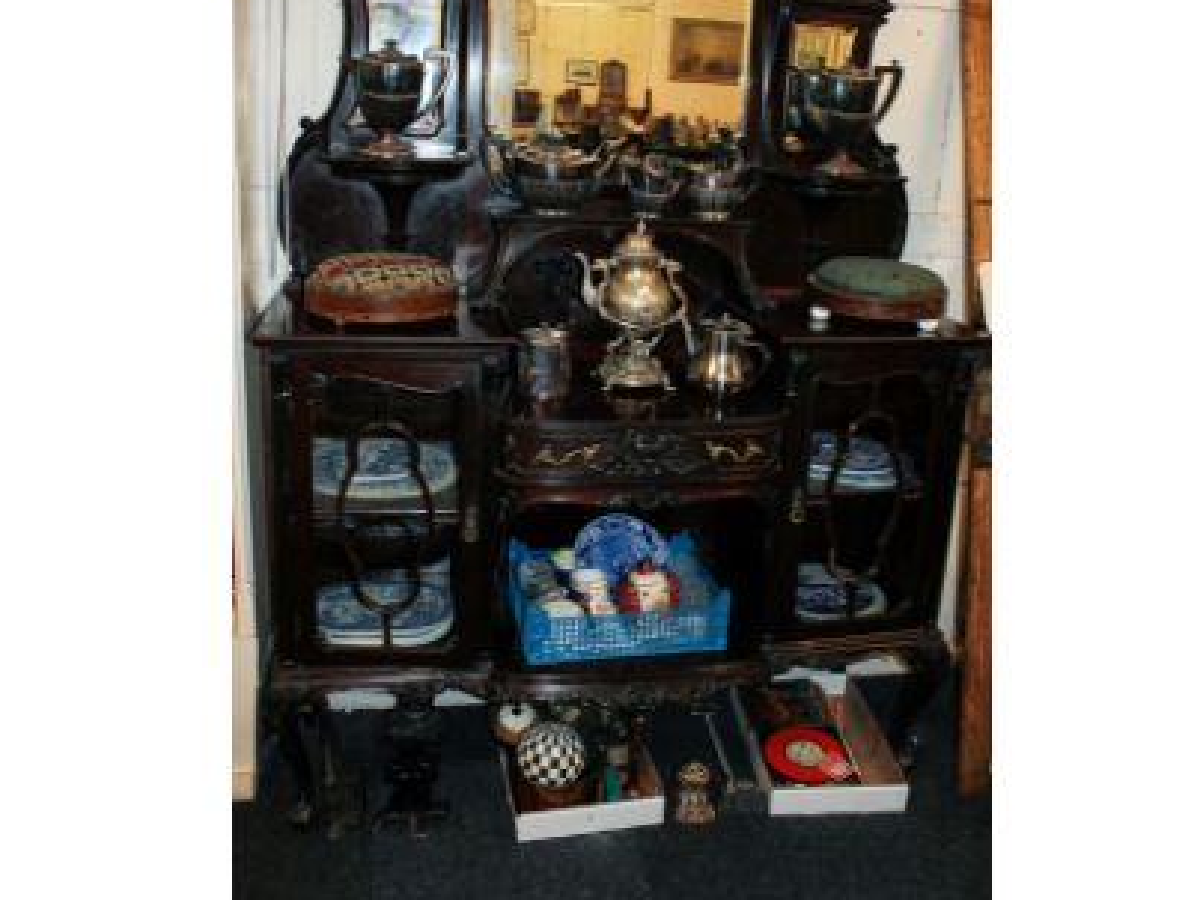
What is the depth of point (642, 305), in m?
1.791
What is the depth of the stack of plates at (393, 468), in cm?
174.1
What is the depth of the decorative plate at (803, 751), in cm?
208.0
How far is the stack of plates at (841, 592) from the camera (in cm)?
201.2
